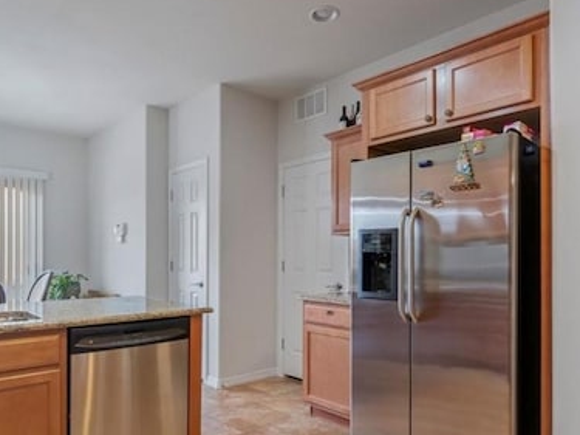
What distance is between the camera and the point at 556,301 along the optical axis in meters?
2.12

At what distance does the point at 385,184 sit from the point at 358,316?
0.80m

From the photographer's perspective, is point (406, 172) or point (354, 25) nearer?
point (406, 172)

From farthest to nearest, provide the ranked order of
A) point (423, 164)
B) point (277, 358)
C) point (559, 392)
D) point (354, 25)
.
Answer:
point (277, 358)
point (354, 25)
point (423, 164)
point (559, 392)

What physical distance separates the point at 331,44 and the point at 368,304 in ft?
6.56

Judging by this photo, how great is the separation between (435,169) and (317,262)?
192 centimetres

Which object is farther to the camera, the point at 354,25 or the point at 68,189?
the point at 68,189

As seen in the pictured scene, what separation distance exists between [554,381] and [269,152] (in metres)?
3.21

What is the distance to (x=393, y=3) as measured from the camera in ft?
10.0

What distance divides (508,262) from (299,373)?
2.63 m

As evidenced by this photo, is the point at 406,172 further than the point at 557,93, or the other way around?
the point at 406,172

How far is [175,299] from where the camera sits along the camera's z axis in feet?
15.9

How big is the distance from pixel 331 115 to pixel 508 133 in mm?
2177

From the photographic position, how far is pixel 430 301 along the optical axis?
242cm

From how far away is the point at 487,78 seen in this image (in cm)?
255

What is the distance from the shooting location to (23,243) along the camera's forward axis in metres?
5.52

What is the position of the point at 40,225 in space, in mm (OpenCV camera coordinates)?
(-3160, 106, 5675)

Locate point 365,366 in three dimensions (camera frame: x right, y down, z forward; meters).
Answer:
(0.45, 0.89, 2.71)

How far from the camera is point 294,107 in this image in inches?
180

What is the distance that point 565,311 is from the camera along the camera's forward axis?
208 cm

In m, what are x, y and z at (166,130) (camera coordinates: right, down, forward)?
(-1.36, -0.93, 5.05)

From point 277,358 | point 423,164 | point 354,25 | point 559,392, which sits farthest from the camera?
point 277,358

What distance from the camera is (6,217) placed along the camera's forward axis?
5429 millimetres
